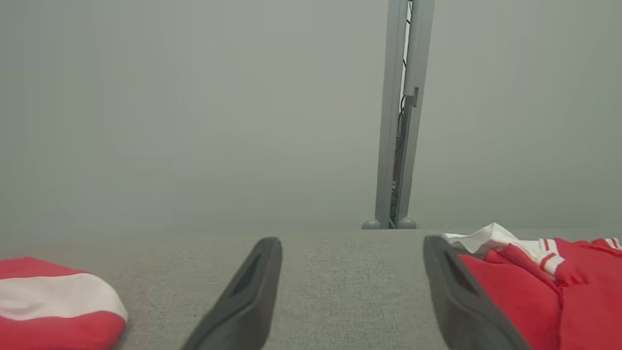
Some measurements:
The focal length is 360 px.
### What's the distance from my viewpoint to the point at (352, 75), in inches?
Around 24.4 inches.

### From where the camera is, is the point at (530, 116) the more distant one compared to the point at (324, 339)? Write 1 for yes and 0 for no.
1

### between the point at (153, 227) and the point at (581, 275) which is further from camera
The point at (153, 227).

